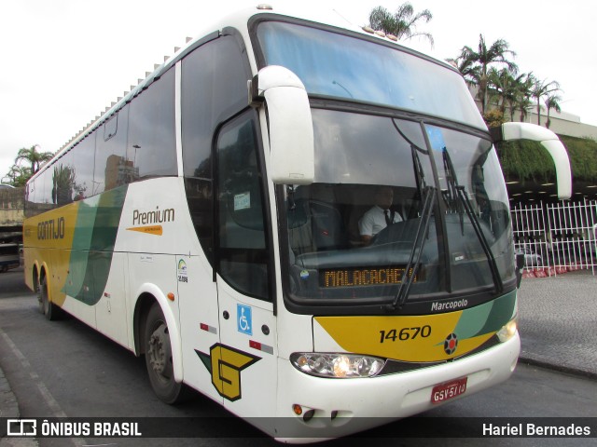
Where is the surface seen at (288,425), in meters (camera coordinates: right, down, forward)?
(-0.06, 1.25, 2.81)

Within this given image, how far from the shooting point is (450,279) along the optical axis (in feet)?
10.4

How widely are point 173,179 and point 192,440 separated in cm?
229

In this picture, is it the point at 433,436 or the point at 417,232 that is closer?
the point at 417,232

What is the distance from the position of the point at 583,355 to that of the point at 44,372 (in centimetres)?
708

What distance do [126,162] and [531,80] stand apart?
40.6 m

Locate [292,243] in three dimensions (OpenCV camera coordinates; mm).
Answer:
(-38, 127, 2865)

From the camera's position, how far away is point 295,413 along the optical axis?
9.06 ft

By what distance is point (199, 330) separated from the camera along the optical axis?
3752 mm

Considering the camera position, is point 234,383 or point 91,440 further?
point 91,440

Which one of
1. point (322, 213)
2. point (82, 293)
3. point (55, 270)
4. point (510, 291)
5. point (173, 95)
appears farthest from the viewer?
point (55, 270)

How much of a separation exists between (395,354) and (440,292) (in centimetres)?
54

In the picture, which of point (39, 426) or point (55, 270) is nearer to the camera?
point (39, 426)

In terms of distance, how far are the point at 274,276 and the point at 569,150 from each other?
20.4 m

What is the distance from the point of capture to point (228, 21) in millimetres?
3467

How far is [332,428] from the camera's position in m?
2.79

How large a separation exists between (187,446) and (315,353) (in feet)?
5.79

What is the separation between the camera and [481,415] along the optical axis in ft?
14.2

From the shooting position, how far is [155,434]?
4.00 metres

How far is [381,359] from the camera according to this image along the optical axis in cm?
288

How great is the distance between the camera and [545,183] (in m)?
19.2

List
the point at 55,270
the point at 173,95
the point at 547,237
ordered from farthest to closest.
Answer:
the point at 547,237, the point at 55,270, the point at 173,95

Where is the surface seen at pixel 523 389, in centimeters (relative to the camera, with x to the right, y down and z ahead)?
(253, 187, 508)
